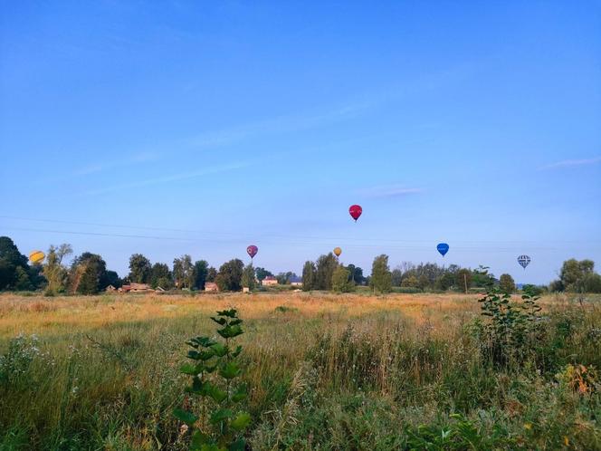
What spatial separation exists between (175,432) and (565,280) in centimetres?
6428

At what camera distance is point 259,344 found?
6.26m

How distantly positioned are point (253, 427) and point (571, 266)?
215 ft

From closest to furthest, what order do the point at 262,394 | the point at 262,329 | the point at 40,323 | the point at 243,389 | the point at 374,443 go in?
the point at 243,389
the point at 374,443
the point at 262,394
the point at 262,329
the point at 40,323

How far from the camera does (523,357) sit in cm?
586

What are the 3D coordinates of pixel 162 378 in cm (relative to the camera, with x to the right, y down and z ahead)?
(-141, 155, 412)

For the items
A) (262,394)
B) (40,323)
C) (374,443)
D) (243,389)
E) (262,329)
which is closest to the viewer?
(243,389)

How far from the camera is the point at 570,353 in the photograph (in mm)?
5781

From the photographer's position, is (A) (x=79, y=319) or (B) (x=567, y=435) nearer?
(B) (x=567, y=435)

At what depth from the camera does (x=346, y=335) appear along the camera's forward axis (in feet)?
21.7

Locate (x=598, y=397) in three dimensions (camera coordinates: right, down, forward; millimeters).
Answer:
(2851, 1640, 3869)

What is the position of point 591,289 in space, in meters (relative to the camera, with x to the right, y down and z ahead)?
(31.30, 6.86, 43.53)

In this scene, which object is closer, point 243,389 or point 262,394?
point 243,389

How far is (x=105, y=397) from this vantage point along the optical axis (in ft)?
13.0

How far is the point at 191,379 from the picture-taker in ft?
14.7

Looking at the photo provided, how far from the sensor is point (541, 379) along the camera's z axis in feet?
13.7

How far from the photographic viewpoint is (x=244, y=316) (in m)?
15.3

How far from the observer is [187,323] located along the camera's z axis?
38.9 ft

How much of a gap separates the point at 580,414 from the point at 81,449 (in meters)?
3.76

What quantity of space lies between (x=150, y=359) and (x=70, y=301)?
91.7ft

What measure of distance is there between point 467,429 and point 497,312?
14.4 ft

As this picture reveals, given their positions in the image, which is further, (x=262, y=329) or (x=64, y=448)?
(x=262, y=329)

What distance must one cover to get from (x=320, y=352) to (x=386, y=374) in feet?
3.71
